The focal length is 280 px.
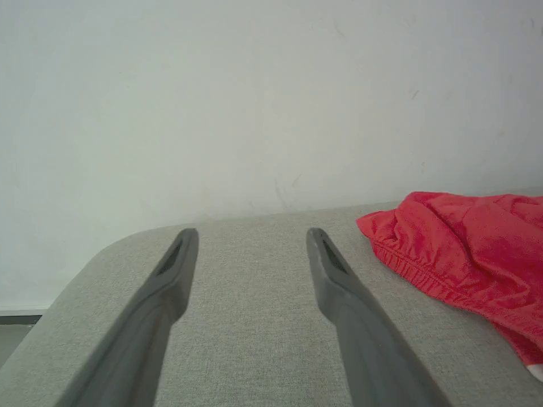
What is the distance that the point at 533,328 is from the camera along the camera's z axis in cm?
16.5

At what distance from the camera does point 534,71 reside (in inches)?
16.63

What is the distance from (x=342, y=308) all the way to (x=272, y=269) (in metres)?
0.229

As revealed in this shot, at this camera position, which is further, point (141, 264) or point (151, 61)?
point (151, 61)

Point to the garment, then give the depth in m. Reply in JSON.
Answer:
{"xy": [513, 255], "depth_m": 0.204}

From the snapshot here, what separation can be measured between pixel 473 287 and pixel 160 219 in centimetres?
53.5

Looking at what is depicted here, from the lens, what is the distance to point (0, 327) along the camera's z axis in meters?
0.834

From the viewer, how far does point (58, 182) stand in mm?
535

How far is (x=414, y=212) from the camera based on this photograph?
0.269 meters

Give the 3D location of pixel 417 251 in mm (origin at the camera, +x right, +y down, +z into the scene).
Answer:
(126, 42, 245)

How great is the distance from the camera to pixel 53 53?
41.6 cm

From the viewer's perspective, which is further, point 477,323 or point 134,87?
point 134,87

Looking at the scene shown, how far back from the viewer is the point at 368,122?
1.543 ft

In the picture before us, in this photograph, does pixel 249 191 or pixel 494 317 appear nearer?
pixel 494 317

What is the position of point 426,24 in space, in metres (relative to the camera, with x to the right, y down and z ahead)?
(0.223, -0.259, 0.394)

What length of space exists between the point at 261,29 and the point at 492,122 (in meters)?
0.409

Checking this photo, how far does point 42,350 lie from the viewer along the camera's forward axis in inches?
10.46

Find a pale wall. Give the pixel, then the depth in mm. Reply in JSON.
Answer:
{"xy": [241, 113], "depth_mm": 467}

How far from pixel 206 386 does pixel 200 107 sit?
0.399 meters
